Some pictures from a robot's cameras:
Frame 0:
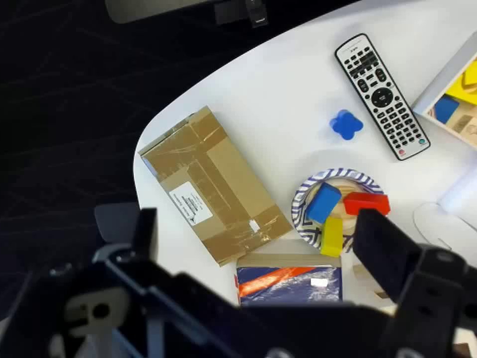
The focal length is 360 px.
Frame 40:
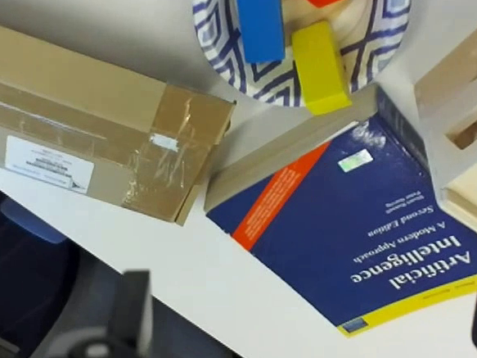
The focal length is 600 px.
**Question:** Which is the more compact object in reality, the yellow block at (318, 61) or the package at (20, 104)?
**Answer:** the yellow block

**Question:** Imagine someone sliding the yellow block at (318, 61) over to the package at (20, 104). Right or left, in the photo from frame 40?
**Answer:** left

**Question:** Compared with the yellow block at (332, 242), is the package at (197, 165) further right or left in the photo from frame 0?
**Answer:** left

